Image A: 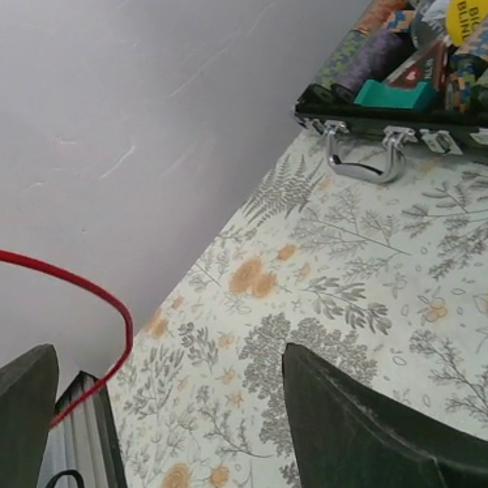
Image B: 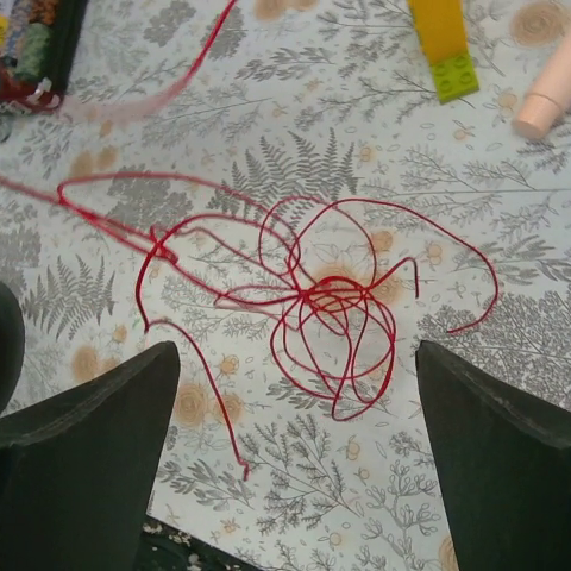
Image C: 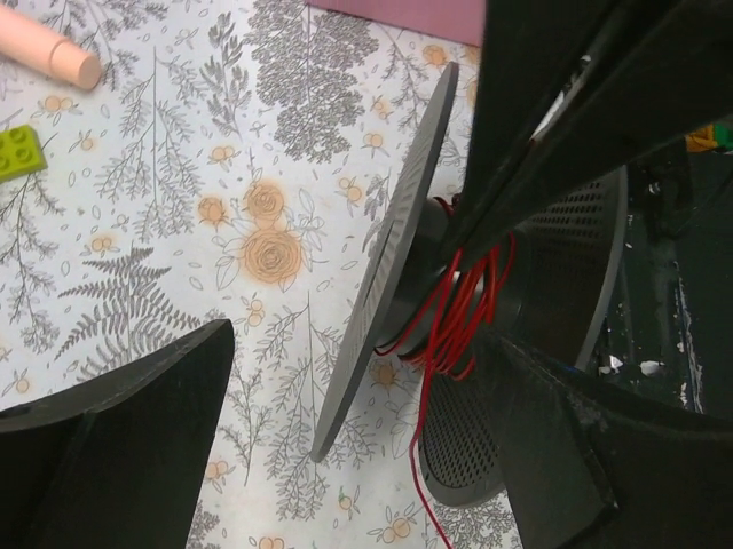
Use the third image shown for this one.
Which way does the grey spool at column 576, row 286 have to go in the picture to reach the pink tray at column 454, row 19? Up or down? Up
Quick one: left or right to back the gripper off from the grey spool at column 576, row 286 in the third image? Left
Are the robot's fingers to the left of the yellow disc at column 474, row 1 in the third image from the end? Yes
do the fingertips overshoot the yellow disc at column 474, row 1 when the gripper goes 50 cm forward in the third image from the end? Yes
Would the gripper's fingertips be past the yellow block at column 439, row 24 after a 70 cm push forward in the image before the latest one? Yes
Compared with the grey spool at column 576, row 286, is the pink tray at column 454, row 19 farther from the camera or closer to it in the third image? Farther
